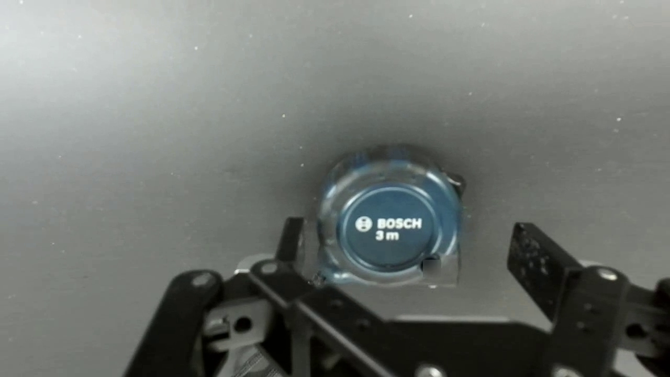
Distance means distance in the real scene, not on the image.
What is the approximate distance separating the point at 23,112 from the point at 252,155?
0.353ft

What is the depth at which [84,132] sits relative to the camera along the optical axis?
0.595ft

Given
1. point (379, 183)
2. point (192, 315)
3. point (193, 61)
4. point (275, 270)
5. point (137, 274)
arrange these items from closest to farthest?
point (192, 315), point (275, 270), point (379, 183), point (193, 61), point (137, 274)

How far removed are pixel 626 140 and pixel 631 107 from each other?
0.015 m

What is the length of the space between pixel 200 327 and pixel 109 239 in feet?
0.451

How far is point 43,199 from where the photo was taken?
0.192 meters

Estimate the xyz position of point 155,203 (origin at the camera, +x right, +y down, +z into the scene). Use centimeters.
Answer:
(-9.1, 0.6, 19.1)

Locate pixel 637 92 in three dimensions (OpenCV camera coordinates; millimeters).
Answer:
(134, -43, 171)

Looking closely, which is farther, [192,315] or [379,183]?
[379,183]

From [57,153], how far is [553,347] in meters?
0.213

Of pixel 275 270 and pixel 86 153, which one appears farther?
pixel 86 153

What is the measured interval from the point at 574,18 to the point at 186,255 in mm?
211

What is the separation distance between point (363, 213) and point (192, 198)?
0.090 meters

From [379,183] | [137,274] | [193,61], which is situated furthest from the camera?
[137,274]

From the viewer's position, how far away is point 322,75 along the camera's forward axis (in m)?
0.172

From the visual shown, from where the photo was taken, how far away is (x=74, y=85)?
17.5 cm

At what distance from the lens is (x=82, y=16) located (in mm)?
167

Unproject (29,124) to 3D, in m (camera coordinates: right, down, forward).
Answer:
(-0.145, -0.031, 0.181)

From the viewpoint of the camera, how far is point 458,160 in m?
0.182

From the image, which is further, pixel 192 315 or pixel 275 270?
pixel 275 270

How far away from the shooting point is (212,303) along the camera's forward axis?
10.0 centimetres

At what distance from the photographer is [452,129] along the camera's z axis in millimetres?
178

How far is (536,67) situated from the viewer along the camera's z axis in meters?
0.169
